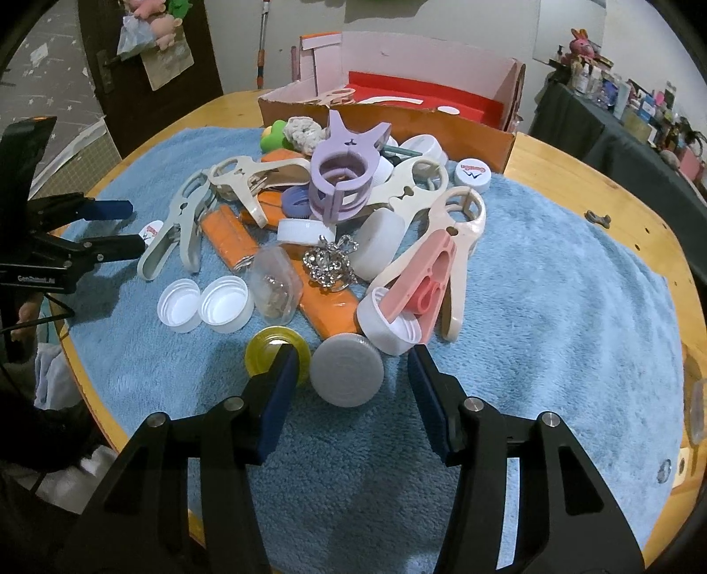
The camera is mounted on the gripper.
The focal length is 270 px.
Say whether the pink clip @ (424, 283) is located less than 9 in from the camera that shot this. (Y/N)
Y
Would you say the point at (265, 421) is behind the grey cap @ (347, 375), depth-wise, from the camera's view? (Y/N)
N
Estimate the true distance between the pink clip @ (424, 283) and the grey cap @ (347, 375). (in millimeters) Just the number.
54
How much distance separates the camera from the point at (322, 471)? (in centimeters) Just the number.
9.6
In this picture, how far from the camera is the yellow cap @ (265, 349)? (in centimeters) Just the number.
12.2
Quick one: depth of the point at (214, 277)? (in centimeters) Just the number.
15.8
